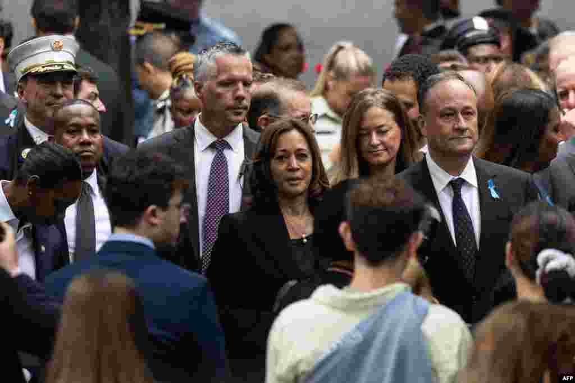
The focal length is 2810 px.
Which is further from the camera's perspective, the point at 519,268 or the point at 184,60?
the point at 184,60

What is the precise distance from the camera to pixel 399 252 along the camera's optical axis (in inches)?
393

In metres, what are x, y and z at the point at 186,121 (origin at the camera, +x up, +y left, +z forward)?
(0.47, 0.67, 18.62)

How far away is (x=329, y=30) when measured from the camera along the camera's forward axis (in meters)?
27.6

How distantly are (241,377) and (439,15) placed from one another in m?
12.4

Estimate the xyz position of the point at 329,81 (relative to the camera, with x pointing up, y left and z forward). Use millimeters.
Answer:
(785, -298, 20047)

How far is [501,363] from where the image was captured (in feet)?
30.1

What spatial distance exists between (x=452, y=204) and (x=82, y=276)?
415 cm

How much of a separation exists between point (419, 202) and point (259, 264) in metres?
3.24

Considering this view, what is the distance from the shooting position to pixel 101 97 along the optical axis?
18.7 m

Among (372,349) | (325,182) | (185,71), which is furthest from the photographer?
(185,71)

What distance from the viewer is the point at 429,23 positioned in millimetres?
24359

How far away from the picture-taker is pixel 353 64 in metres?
19.8

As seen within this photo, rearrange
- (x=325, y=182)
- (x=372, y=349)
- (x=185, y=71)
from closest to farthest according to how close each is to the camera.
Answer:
1. (x=372, y=349)
2. (x=325, y=182)
3. (x=185, y=71)

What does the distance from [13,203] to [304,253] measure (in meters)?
1.41

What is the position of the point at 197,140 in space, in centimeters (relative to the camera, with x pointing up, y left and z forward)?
(28, 48, 1513)

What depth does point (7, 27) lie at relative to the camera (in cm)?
1936

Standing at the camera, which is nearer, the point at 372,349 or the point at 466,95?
the point at 372,349

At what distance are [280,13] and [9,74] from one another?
959 centimetres

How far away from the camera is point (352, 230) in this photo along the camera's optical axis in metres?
10.0

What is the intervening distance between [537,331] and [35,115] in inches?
269

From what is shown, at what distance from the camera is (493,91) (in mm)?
17687

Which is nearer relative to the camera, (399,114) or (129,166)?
(129,166)
